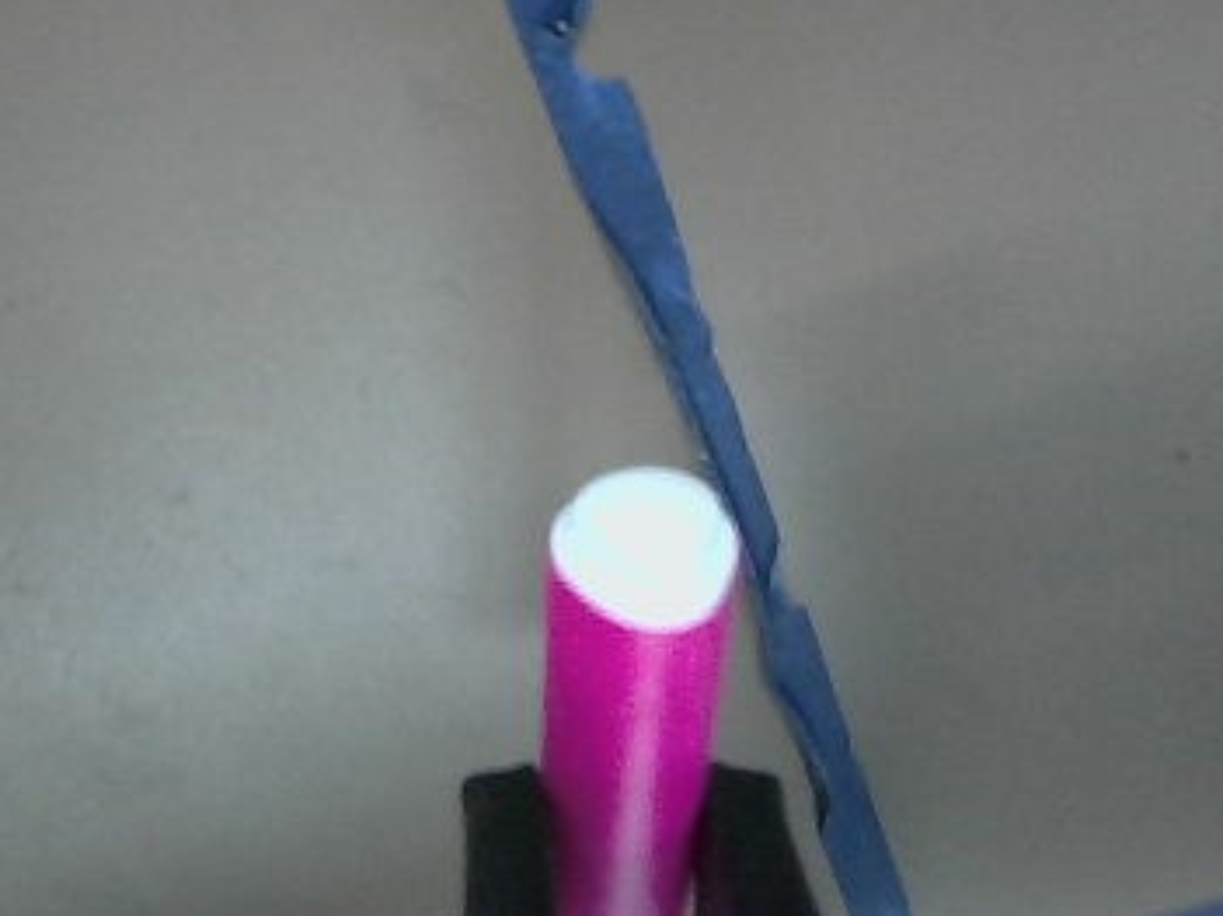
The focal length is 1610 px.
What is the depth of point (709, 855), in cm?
14.6
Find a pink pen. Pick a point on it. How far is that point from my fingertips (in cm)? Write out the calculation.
Where the fingertips would meet: pixel (624, 887), depth ≈ 16.0 cm
Pink pen: pixel (646, 552), depth ≈ 12.9 cm
Forward = object depth - fingertip depth = 12.9 - 16.0 = -3.1 cm
Right of the fingertips ≈ 0.0 cm
Down from the fingertips ≈ -3.8 cm
Total distance = sqrt(forward^2 + right^2 + down^2) = sqrt((-3.1)^2 + 0.0^2 + (-3.8)^2) = 4.9 cm
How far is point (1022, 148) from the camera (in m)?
0.192
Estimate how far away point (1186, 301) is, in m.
0.206
